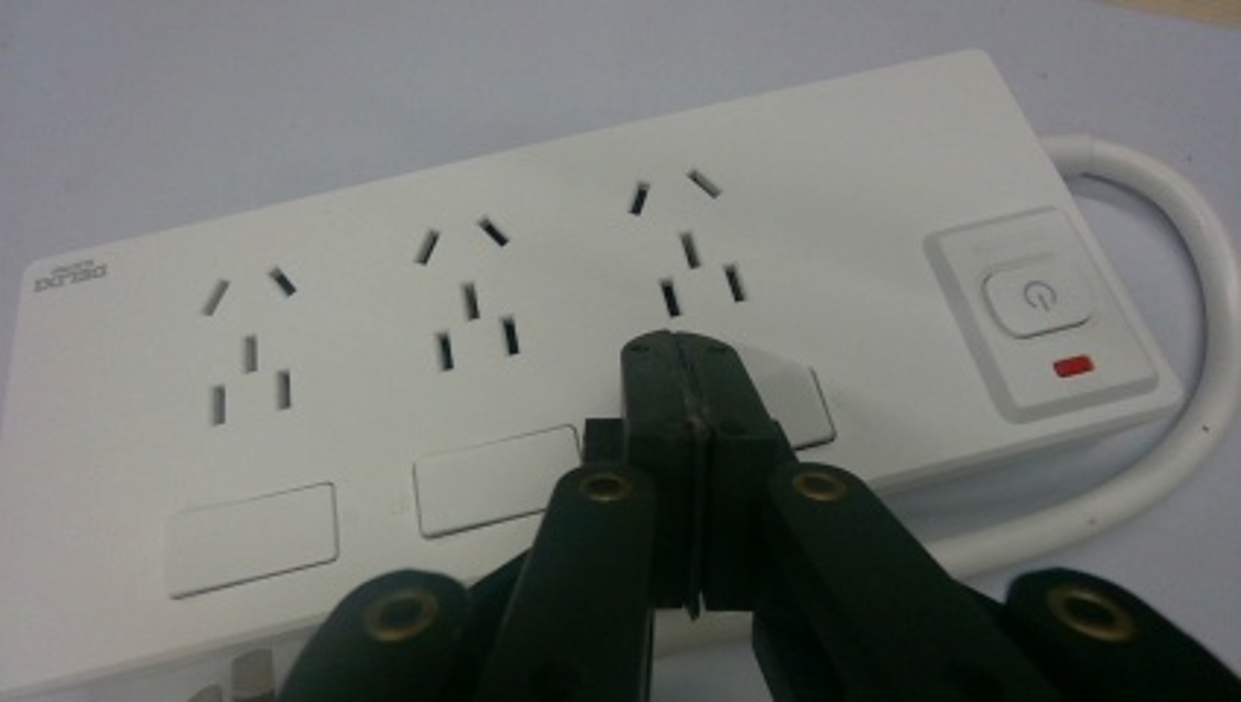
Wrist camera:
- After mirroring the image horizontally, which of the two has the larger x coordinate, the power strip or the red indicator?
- the power strip
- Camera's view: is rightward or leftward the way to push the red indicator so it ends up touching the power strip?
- leftward
